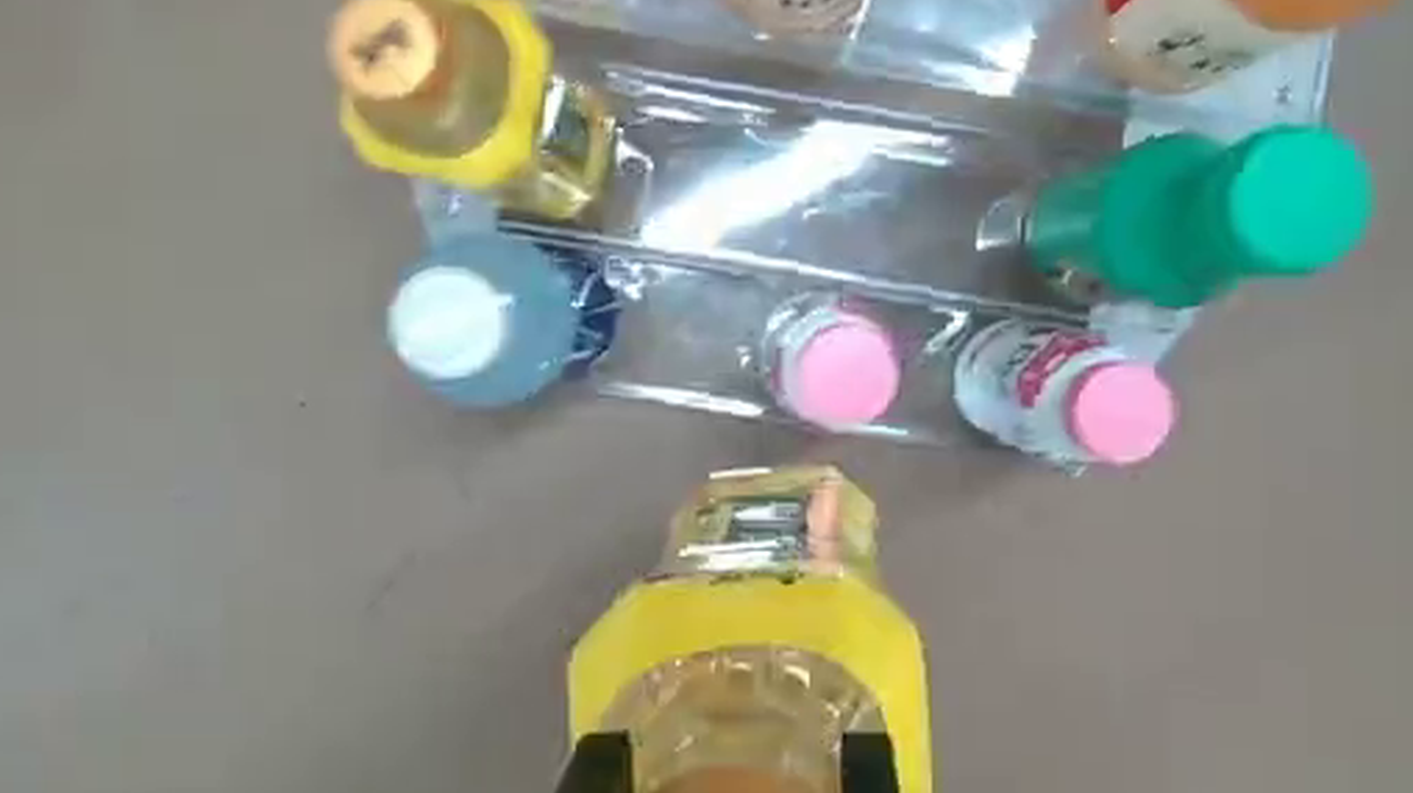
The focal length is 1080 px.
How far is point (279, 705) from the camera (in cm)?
61.2
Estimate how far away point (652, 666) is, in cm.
17.6
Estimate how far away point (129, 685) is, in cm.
60.8
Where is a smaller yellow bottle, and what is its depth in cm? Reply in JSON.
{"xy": [454, 95], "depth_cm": 30.5}
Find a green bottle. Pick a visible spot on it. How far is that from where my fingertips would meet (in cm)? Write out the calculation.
Where the fingertips would meet: pixel (742, 777), depth ≈ 15.6 cm
Green bottle: pixel (1183, 215), depth ≈ 35.7 cm
Ahead = object depth - fingertip depth = 35.7 - 15.6 = 20.1 cm
Right of the fingertips ≈ 13.5 cm
Down from the fingertips ≈ -11.6 cm
Total distance = √(ahead² + right² + down²) = √(20.1² + 13.5² + (-11.6)²) = 26.8 cm
